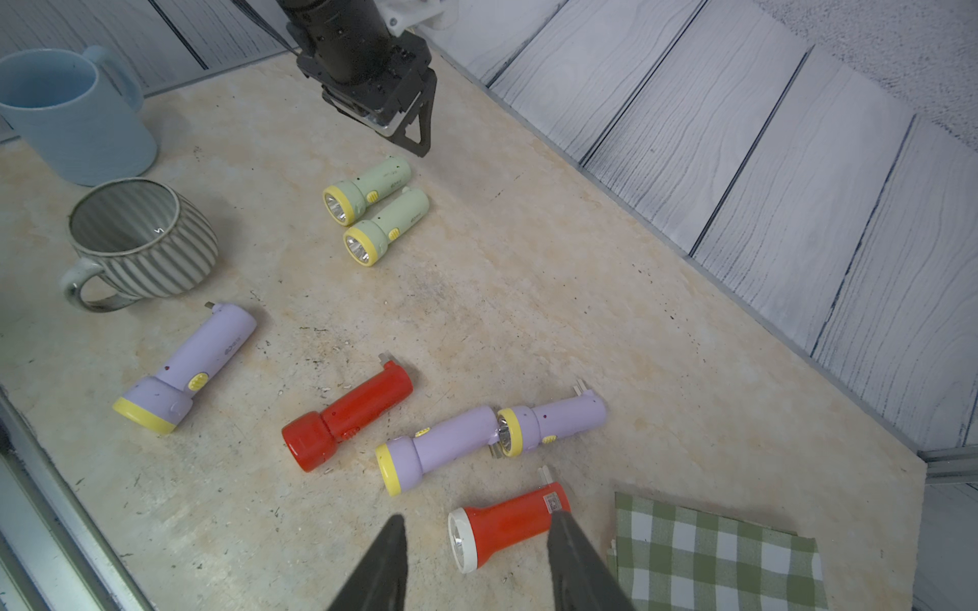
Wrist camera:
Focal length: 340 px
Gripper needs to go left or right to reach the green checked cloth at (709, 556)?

From what I can see, right.

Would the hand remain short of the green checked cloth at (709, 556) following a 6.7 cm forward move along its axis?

Yes

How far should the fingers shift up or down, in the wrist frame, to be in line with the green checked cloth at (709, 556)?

I'd say 25.9 cm down.

